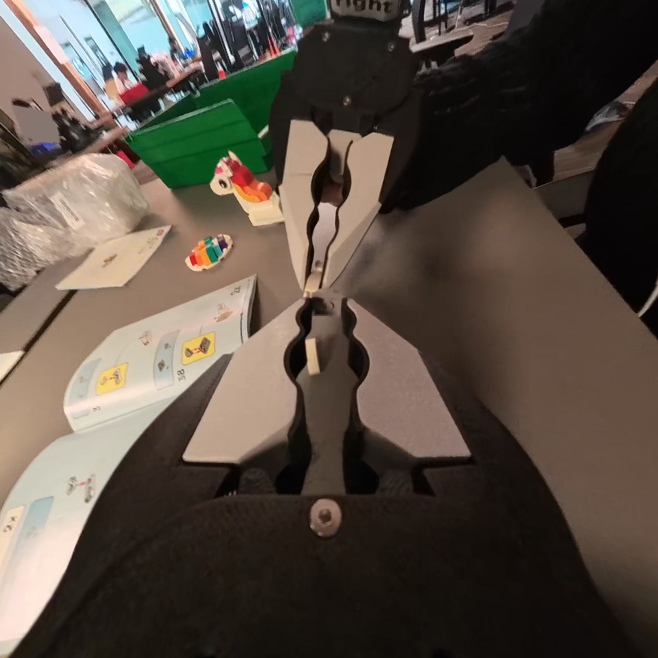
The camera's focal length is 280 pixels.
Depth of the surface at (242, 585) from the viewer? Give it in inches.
1.7 in

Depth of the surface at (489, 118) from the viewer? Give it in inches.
10.2 in

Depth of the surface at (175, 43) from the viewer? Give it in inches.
178.2 in

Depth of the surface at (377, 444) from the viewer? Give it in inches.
2.7 in

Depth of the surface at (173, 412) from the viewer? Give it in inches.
2.9 in

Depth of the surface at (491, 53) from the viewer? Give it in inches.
10.2 in

